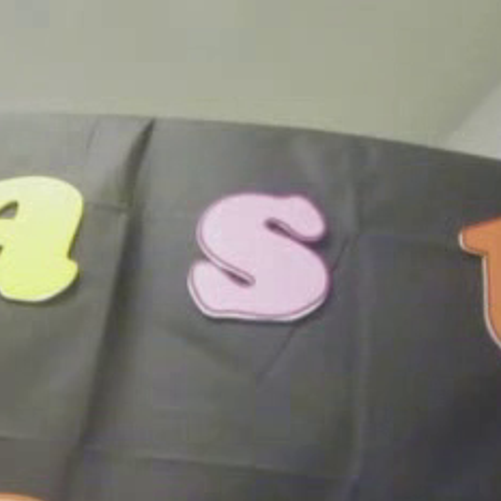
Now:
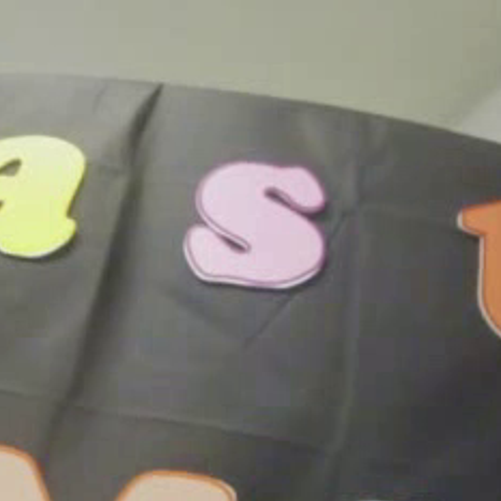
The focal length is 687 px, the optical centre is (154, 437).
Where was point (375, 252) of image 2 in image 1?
[379, 278]
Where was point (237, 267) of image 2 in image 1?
[243, 301]
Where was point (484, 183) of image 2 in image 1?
[482, 201]
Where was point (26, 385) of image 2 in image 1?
[38, 431]
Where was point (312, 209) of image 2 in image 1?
[314, 238]
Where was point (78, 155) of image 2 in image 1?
[75, 195]
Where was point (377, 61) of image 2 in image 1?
[361, 81]
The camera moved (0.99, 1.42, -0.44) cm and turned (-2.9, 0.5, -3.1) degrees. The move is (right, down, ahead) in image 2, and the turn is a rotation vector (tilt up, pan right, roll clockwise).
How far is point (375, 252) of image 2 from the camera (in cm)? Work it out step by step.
Match in image 1: (379, 278)
Lens distortion: too large to triangulate
Depth by eye ≈ 88.7 cm
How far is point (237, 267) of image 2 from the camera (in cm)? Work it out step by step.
Match in image 1: (243, 301)
Lens distortion: too large to triangulate
Depth by eye ≈ 87.9 cm
